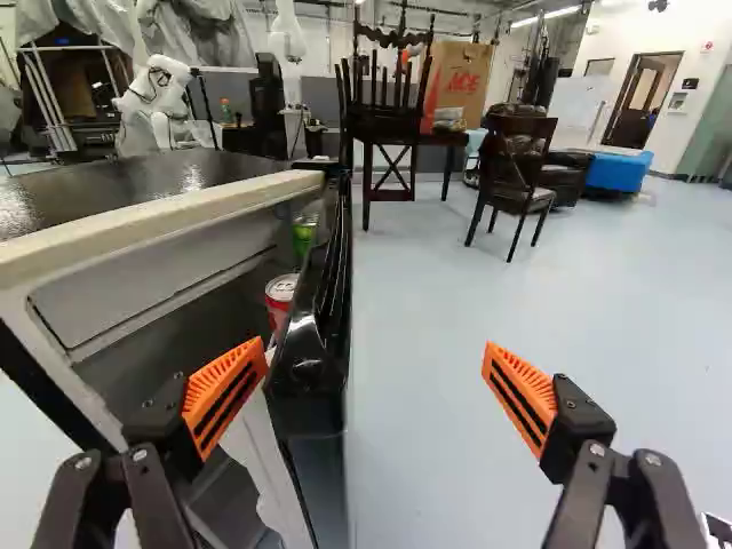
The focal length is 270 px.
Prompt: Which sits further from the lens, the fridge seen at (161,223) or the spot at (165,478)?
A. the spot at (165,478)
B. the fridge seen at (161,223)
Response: B. the fridge seen at (161,223)

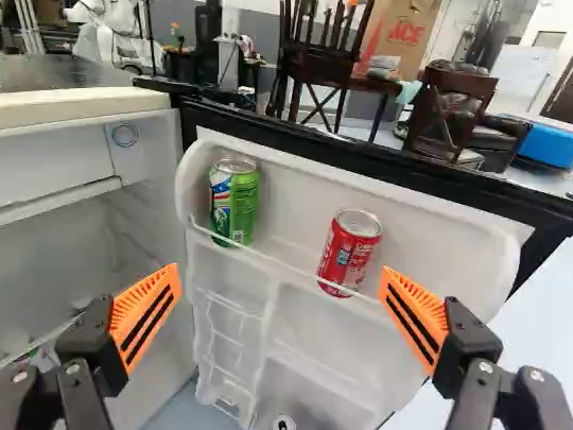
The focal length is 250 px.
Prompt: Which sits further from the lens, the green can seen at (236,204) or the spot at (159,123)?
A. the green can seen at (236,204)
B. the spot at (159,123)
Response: B. the spot at (159,123)

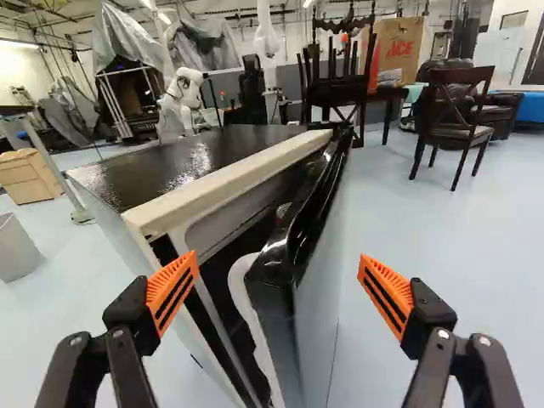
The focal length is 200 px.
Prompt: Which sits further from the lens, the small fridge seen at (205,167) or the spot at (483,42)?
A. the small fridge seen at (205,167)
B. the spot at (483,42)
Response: B. the spot at (483,42)

